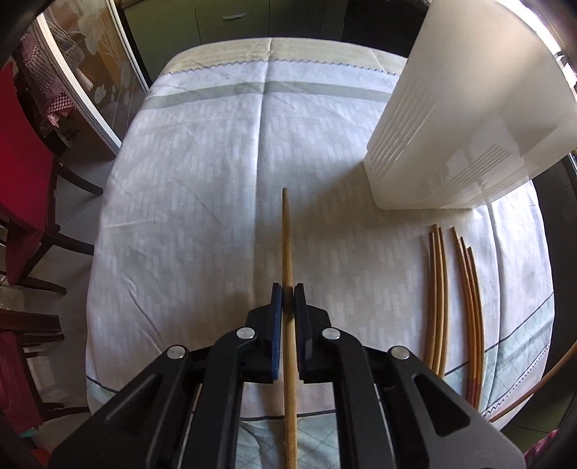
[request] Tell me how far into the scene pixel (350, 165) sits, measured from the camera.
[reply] Maybe 16.5 cm.
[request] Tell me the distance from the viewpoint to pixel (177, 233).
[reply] Depth: 14.3 cm.
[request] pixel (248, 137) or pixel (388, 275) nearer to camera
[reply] Pixel (388, 275), it seems.
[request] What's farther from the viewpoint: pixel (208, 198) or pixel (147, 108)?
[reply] The farther one is pixel (147, 108).
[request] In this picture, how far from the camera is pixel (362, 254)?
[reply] Depth: 14.5 cm.
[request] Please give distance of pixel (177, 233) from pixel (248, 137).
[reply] Straight line: 9.4 cm.
